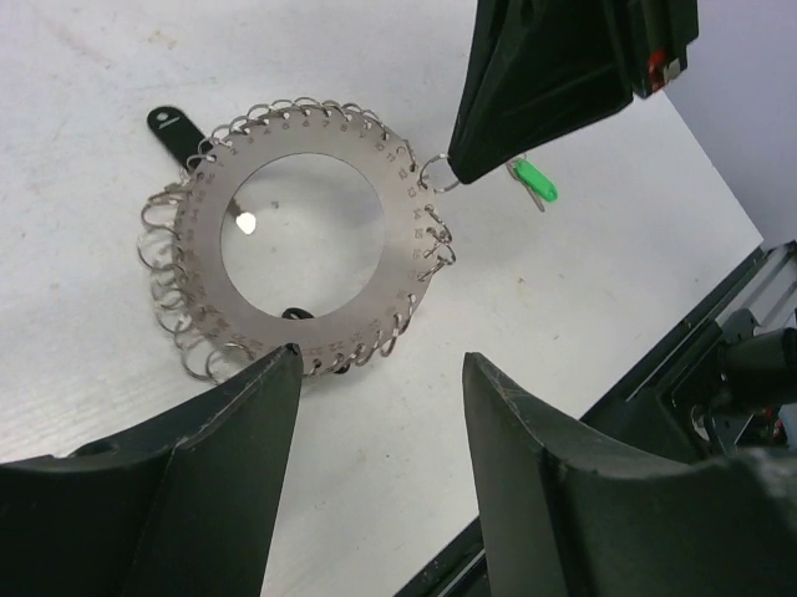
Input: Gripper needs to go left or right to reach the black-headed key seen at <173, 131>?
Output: left
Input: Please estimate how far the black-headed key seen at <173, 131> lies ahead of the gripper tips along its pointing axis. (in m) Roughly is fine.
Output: 0.17
